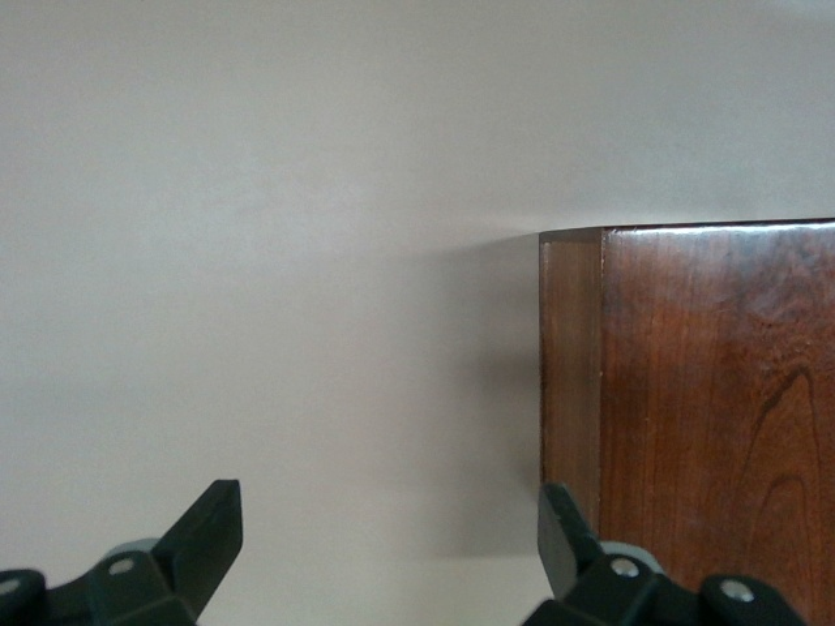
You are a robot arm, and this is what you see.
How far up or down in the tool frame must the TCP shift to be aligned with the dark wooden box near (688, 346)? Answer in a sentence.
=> The up/down offset of the dark wooden box near (688, 346) from the tool axis, in the end effector's frame, is 0.021 meters up.
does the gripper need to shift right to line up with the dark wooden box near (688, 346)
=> yes
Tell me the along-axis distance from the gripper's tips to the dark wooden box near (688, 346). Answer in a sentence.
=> Projected onto the approach axis, the distance from the fingertips to the dark wooden box near (688, 346) comes to 0.230 meters.
